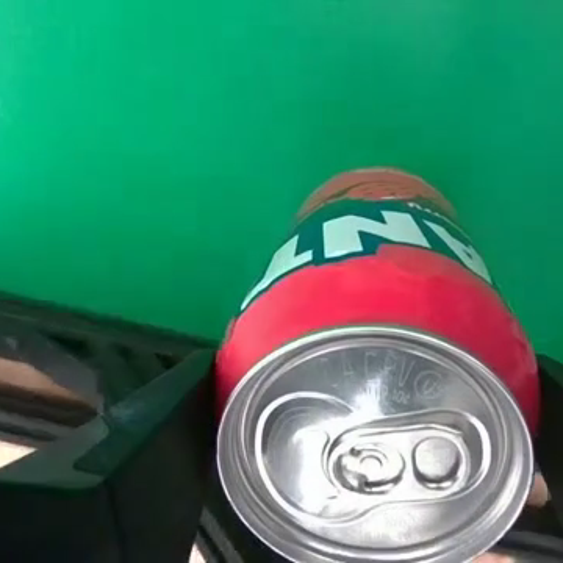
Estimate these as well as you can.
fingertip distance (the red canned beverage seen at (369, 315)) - 3 cm
